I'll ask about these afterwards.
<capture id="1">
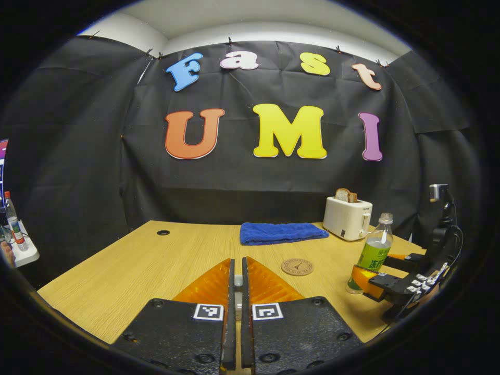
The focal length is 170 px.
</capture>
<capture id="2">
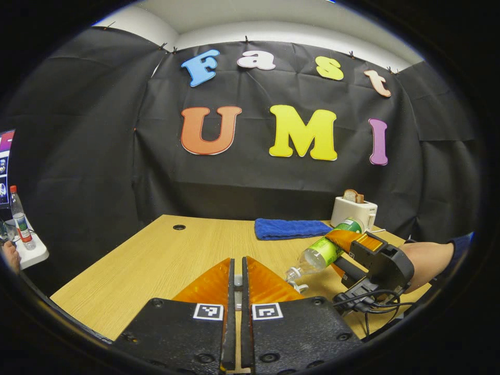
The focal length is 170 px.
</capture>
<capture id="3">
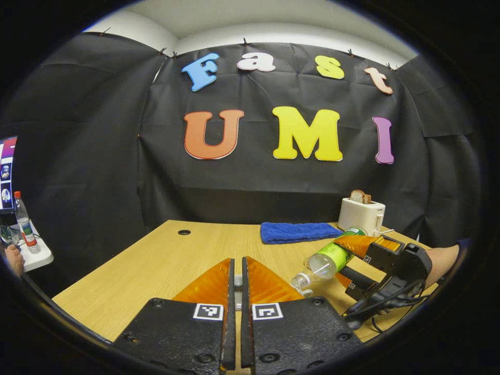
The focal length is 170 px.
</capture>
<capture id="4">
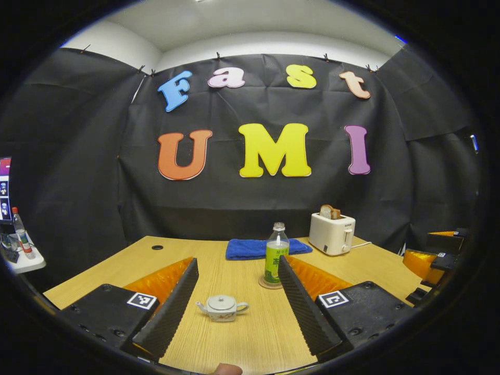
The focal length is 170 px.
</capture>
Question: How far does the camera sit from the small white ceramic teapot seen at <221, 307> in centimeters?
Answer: 21 centimeters

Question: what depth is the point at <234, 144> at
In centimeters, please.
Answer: 81 centimeters

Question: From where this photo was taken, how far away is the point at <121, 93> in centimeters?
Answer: 74 centimeters

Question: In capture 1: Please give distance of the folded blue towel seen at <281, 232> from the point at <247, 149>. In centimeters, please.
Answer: 44 centimeters

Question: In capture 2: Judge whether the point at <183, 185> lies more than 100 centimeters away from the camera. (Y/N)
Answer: N

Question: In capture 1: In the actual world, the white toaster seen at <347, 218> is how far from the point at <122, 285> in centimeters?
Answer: 75 centimeters

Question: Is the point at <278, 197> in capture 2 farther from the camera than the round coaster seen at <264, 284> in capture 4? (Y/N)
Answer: Y

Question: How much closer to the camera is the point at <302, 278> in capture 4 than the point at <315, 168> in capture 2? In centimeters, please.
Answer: 68 centimeters

